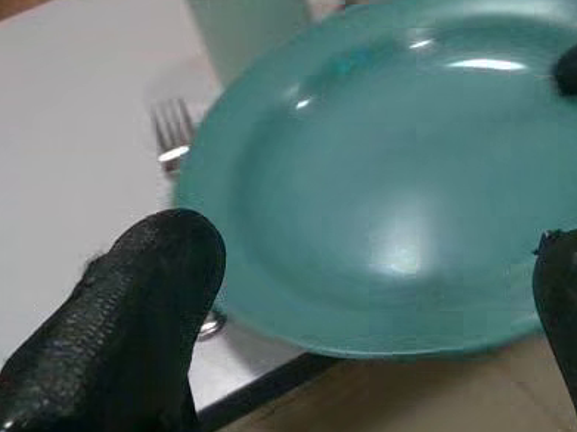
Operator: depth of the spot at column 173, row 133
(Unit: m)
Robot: 0.366 meters or so.
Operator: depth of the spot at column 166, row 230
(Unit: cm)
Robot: The spot at column 166, row 230 sits about 9.0 centimeters away.
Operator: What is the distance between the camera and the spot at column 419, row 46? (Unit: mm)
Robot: It's roughly 329 millimeters from the lens.
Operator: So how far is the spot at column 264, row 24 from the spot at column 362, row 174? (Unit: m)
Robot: Close to 0.129 meters.
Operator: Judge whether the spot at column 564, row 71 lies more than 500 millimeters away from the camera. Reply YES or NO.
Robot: NO.
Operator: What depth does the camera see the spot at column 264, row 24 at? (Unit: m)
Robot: Maybe 0.355 meters.
